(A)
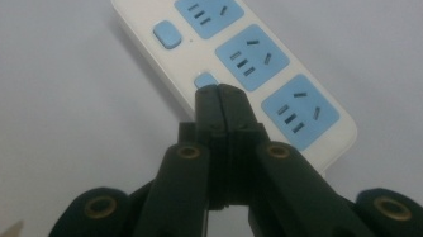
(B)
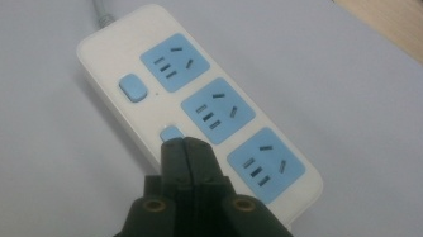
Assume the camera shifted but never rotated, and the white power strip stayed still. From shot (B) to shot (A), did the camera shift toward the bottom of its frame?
yes
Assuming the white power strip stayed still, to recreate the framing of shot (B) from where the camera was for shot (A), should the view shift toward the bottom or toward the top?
toward the top
